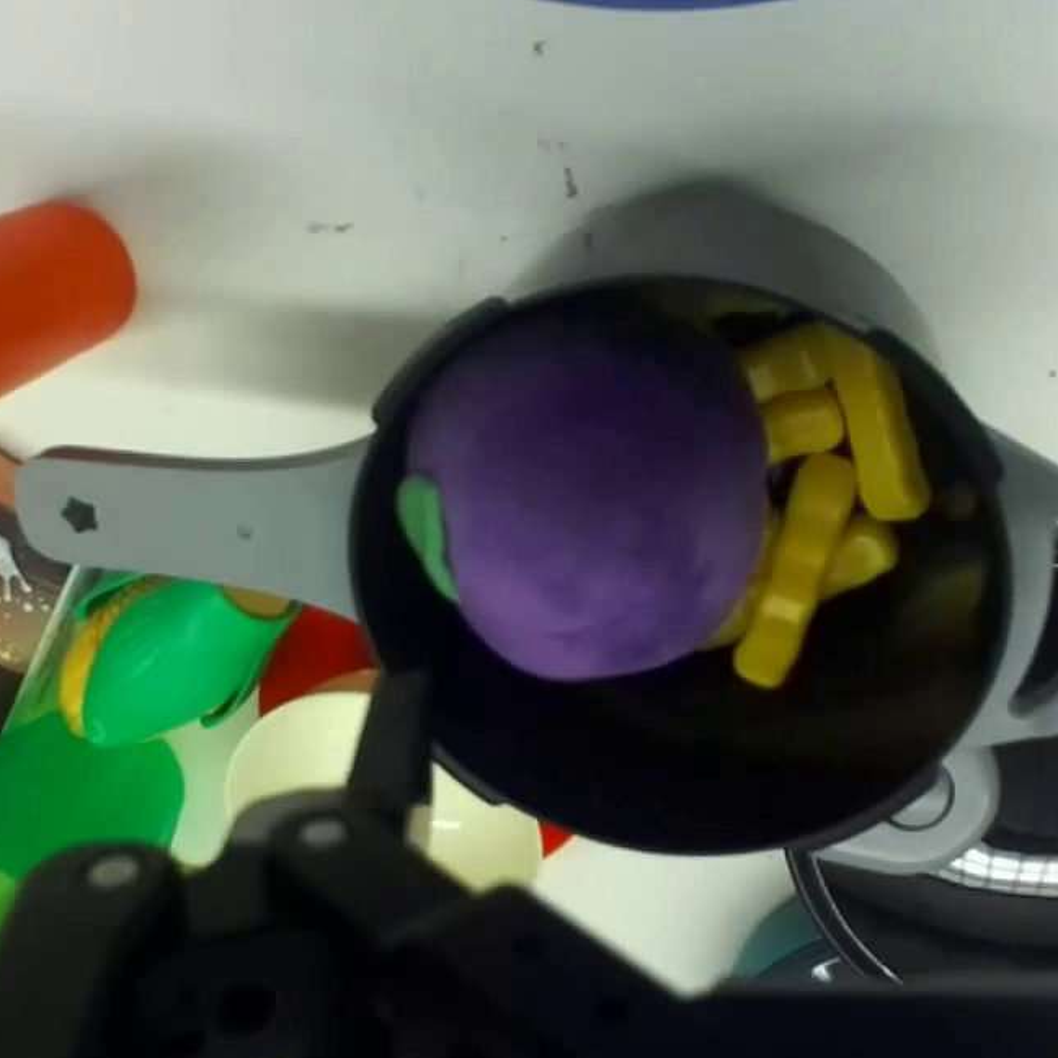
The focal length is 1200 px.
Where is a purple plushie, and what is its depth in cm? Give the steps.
Position in the image: (586, 431)
Endpoints: (403, 517), (766, 461)
Span in the image = √((766 - 403)² + (517 - 461)²) = 367 px
Real span ≈ 6.4 cm
Depth = focal length · real span / span in the image = 1200 · 6.4 / 367 = 20.9 cm
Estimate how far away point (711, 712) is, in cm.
26.5
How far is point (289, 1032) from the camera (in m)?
0.12
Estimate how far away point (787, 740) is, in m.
0.25
